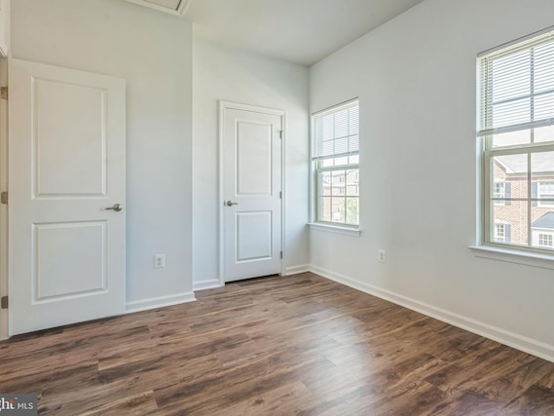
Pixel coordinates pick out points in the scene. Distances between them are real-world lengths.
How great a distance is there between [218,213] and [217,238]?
0.92 feet

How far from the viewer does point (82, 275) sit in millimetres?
2589

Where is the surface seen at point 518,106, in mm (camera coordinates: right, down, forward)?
(1719, -720, 2185)

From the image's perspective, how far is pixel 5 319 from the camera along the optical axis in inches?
92.6

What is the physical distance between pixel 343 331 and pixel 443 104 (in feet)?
6.69

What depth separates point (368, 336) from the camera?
2.33 metres

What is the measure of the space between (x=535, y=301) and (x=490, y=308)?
0.98 feet

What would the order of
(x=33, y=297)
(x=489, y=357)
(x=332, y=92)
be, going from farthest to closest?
(x=332, y=92), (x=33, y=297), (x=489, y=357)

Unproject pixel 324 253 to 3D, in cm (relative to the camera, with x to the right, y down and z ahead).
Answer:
(62, 59, 398)

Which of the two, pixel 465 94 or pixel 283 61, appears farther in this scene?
pixel 283 61

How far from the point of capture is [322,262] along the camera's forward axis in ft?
13.2

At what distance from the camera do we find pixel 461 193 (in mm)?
2472

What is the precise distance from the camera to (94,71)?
2664 mm

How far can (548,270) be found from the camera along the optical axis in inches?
79.1

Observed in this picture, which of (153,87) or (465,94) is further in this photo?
(153,87)

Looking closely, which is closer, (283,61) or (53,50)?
(53,50)

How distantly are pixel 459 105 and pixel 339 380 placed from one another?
2238mm

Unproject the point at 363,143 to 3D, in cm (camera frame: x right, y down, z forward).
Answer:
(95, -70, 338)

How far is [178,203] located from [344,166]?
6.40 ft

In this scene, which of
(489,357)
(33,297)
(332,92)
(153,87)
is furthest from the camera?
(332,92)

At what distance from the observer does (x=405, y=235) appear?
2947 mm

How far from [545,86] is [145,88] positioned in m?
3.13

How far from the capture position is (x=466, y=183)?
244cm
